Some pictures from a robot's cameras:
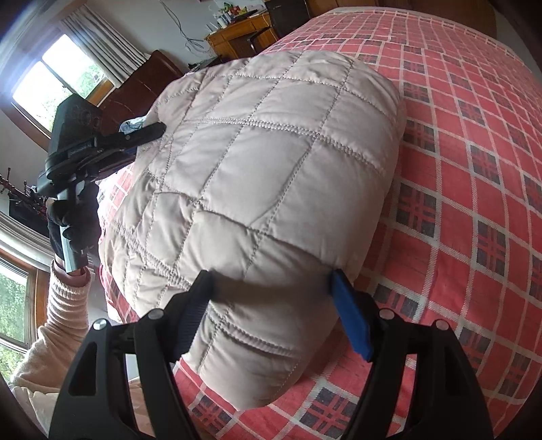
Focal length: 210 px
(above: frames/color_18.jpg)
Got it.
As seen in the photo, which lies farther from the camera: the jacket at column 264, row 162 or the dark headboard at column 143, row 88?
dark headboard
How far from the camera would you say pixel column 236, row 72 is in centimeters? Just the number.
16.8
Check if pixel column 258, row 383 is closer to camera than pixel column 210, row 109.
Yep.
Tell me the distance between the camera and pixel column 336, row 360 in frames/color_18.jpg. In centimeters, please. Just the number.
13.7
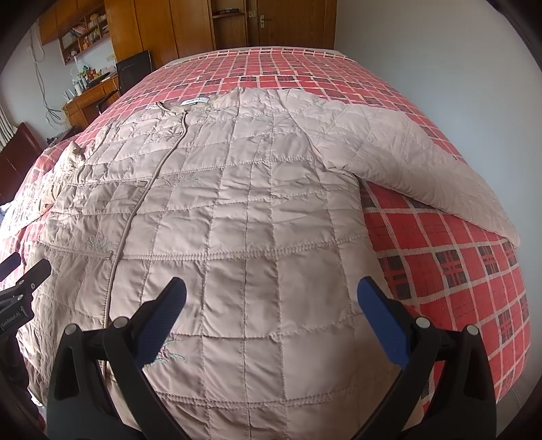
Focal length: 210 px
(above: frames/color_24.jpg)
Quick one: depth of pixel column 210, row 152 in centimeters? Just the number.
24.7
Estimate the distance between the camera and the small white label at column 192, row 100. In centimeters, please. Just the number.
35.2
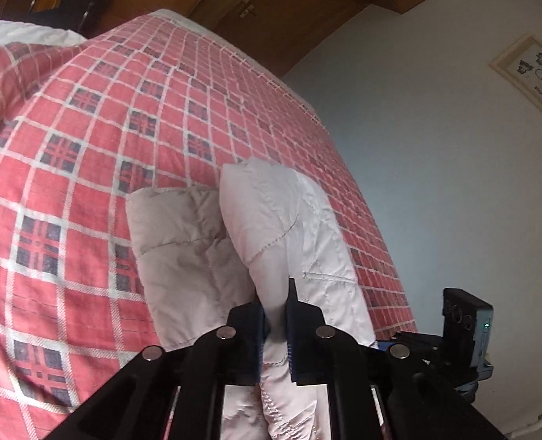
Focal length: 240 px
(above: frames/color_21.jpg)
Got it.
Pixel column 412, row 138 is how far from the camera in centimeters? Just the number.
126.1
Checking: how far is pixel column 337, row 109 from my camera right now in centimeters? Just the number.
178.6
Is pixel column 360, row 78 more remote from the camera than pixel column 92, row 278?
Yep.
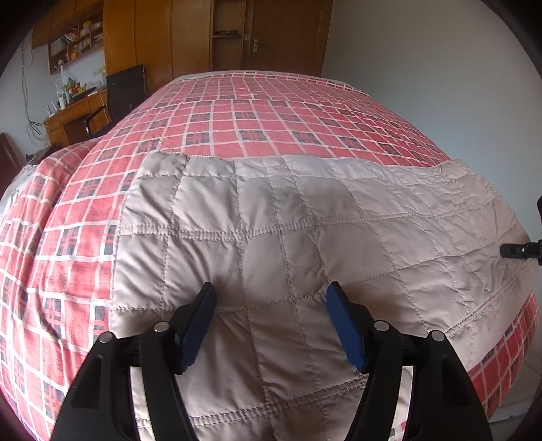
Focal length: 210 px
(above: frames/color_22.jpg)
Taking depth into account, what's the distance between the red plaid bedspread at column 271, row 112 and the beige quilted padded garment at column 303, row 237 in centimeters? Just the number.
38.7
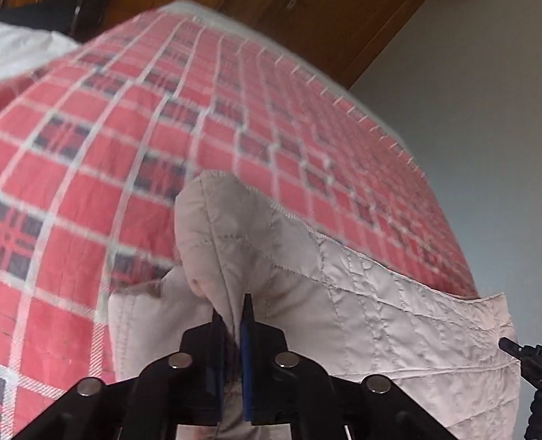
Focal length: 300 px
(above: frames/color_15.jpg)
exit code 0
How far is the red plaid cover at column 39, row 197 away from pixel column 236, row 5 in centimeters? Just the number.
207.9
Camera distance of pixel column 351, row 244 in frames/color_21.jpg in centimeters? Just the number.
55.4
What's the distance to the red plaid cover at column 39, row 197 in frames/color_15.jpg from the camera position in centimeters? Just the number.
15.3
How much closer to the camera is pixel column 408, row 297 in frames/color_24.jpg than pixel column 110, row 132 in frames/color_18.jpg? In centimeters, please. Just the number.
148.0
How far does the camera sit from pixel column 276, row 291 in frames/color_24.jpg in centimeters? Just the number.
14.1
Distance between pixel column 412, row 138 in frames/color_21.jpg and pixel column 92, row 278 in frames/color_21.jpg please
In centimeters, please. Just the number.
161.1
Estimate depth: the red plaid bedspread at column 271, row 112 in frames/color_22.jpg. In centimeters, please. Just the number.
41.7
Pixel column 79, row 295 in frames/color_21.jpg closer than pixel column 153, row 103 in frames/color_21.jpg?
Yep.
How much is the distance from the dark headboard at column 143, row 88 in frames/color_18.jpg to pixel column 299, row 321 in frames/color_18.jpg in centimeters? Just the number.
271.5
